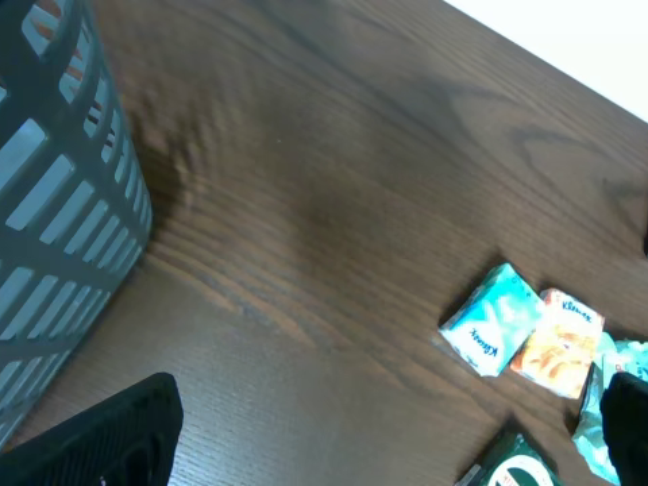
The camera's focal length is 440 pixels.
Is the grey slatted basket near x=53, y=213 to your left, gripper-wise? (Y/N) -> Y
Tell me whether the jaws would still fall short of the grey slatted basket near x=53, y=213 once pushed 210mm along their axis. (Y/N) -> N
